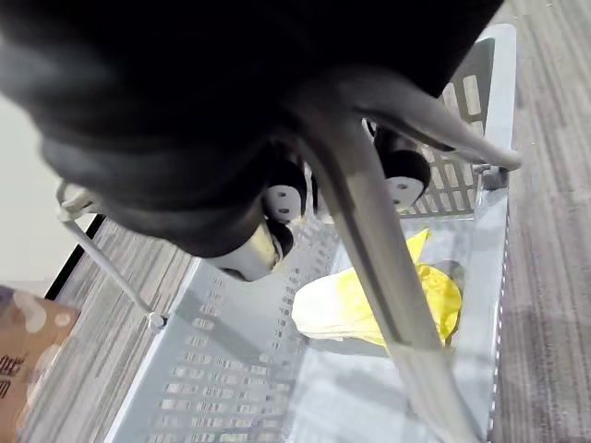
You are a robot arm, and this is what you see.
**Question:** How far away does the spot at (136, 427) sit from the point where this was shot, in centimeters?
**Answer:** 22.0cm

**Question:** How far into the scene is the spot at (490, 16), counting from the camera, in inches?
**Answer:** 2.3in

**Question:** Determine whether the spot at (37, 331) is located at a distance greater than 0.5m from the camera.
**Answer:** yes

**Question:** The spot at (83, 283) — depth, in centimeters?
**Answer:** 138.7cm

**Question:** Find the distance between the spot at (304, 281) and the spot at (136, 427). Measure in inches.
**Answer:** 9.1in

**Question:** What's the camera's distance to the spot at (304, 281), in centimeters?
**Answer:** 38.1cm

